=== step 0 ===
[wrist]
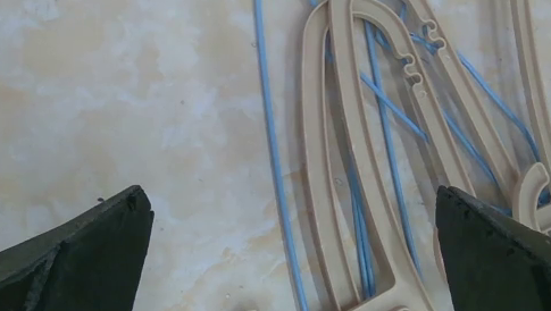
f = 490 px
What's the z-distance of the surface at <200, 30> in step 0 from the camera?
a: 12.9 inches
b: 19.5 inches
a
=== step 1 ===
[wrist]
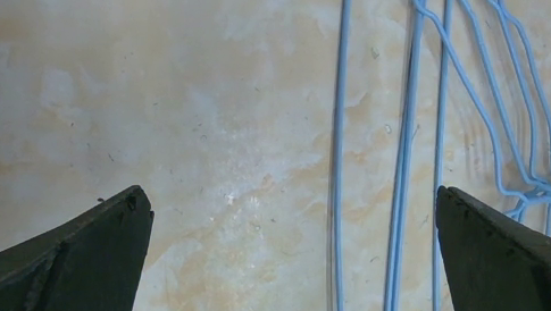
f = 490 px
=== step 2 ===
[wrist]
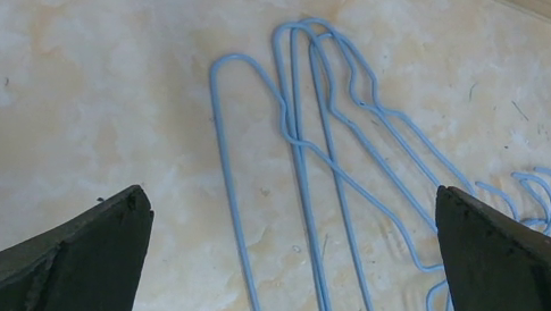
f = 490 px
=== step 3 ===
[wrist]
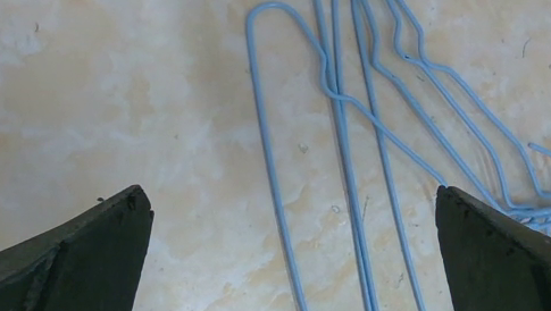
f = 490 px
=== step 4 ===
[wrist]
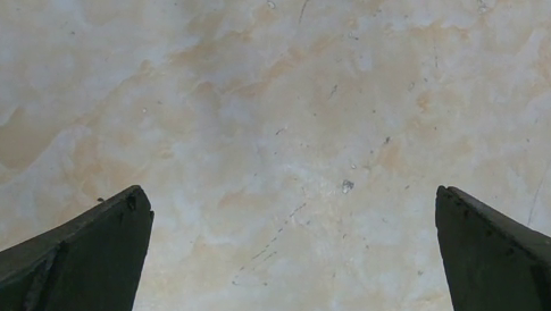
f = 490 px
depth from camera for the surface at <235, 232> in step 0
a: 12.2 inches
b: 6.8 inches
a
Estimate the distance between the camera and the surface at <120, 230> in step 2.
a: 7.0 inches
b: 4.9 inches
b
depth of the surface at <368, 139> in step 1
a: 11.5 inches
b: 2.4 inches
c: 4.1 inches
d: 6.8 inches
a
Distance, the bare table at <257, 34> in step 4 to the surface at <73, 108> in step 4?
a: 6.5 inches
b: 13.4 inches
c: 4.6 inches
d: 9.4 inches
c
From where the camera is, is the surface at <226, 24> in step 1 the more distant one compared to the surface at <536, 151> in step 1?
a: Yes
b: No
b
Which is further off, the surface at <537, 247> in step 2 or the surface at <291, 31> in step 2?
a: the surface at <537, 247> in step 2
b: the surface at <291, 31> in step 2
b
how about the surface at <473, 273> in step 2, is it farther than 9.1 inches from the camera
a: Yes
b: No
b
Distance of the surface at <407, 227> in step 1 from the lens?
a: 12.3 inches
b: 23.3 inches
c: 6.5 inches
a
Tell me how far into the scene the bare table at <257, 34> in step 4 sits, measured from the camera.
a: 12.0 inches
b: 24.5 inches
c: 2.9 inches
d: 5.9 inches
a
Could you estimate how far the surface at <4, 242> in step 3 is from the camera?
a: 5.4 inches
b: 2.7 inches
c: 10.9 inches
c
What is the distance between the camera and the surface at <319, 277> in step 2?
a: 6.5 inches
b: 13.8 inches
b
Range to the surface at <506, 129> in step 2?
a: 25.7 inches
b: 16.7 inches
b
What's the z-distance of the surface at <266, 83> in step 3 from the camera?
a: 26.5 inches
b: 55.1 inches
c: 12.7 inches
c
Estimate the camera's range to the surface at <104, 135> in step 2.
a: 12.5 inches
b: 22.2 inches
a
